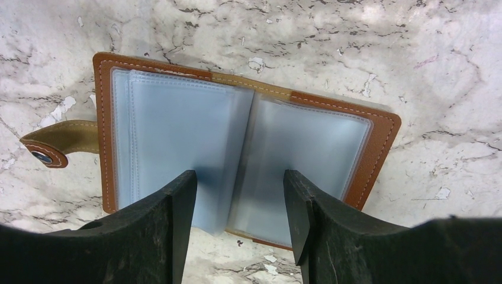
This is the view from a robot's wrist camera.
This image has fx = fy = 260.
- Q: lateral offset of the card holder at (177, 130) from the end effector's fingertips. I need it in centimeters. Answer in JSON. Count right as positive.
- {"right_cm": -3.3}
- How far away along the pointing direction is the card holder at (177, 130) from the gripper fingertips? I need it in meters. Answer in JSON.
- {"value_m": 0.012}
